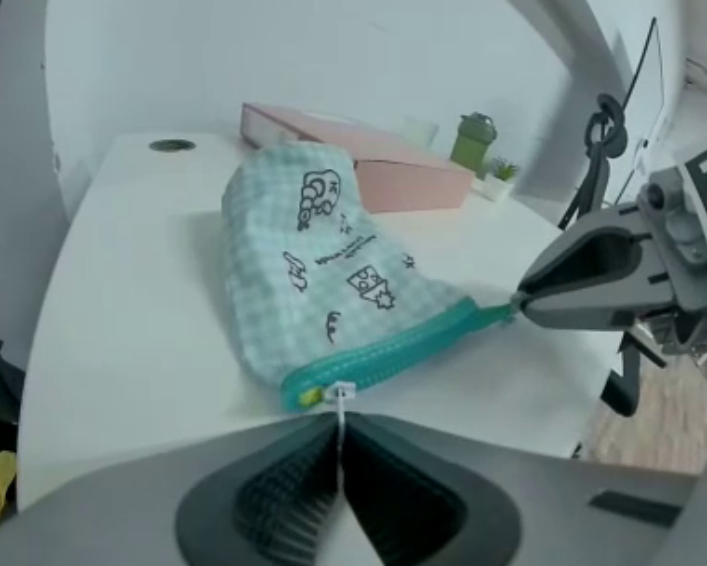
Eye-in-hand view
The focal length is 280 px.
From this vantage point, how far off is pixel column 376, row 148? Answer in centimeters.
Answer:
About 31.5 centimeters.
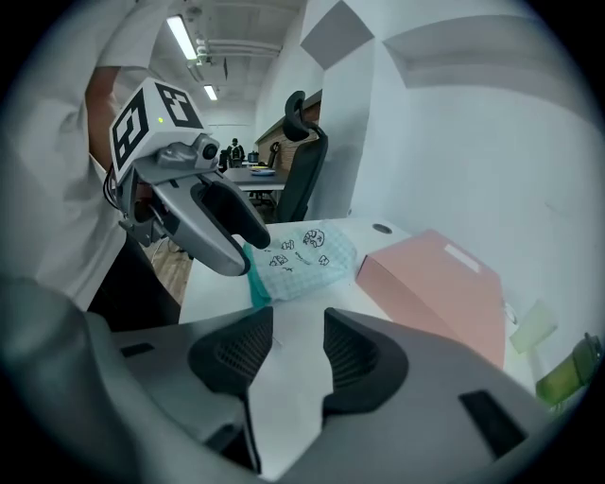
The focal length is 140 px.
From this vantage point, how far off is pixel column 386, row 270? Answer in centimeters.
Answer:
About 17.6 centimeters.
